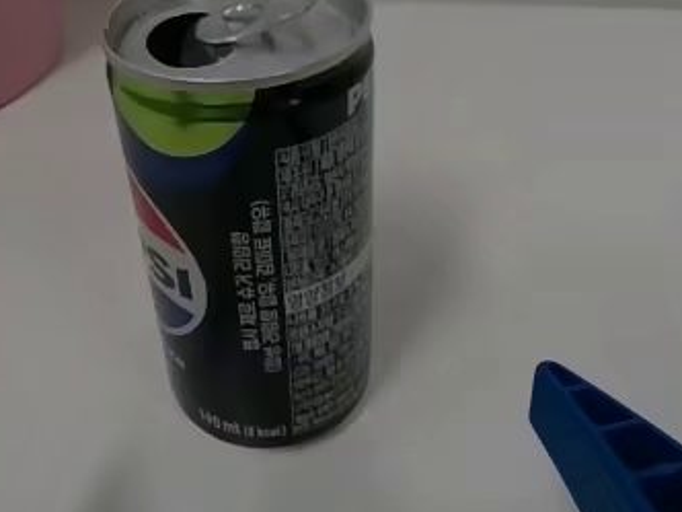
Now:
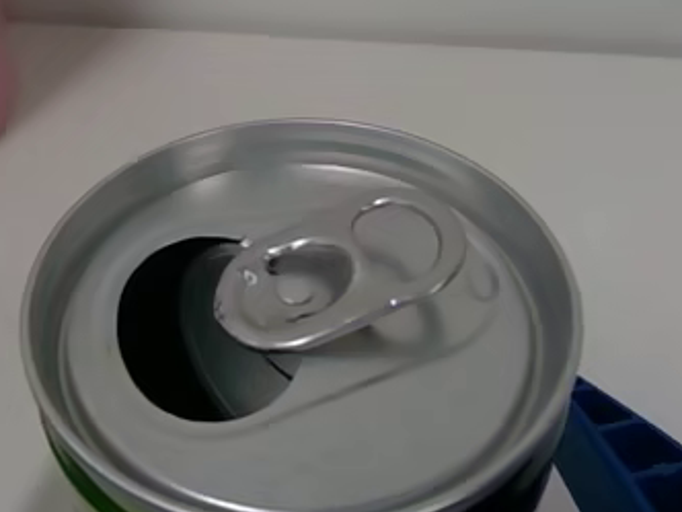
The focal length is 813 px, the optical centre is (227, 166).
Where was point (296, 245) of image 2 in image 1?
[239, 8]
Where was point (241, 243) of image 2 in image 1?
[208, 17]
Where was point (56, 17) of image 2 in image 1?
out of view
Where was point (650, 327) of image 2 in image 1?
[535, 176]
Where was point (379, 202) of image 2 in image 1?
out of view
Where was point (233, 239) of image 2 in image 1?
[203, 16]
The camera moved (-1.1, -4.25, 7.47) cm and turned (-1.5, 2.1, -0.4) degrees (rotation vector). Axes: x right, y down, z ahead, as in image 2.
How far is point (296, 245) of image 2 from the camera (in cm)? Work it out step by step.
Same point in image 1: (239, 8)
Lens distortion: small
With the camera's turn undone = (239, 8) rotated by (1.5, -2.1, 0.4) degrees = (210, -14)
Parallax in y = -14 - 245 = -259 px
Pixels from centre = -14 - 166 = -180 px
Depth = (focal length × move down - pixels from centre × move ahead) / parallax = (813 × (-4.25) - (-180) × 7.47) / (-259) = (-3455.25 - (-1344.6)) / (-259) = -2110.65 / (-259) = 8.1 cm
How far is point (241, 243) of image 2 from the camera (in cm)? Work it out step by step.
Same point in image 1: (208, 17)
Lens distortion: small
With the camera's turn undone = (208, 17) rotated by (1.5, -2.1, 0.4) degrees = (179, -6)
Parallax in y = -6 - 243 = -249 px
Pixels from centre = -6 - 166 = -172 px
Depth = (focal length × move down - pixels from centre × move ahead) / parallax = (813 × (-4.25) - (-172) × 7.47) / (-249) = (-3455.25 - (-1284.84)) / (-249) = -2170.41 / (-249) = 8.7 cm
